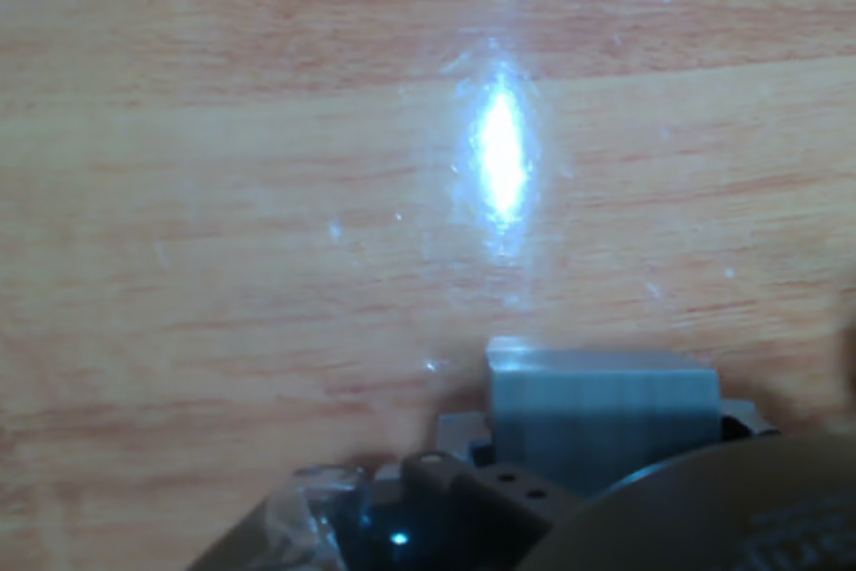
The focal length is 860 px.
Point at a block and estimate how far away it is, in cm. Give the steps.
Pixel: (600, 408)
Edges: (491, 410), (716, 432)
Span in pixels = √((716 − 491)² + (432 − 410)²) = 226 px
True span ≈ 4.7 cm
Depth = focal length × true span ÷ span in pixels = 860 × 4.7 ÷ 226 = 17.9 cm
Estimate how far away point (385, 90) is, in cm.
24.0
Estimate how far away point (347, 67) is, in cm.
24.1
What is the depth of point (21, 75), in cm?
24.5
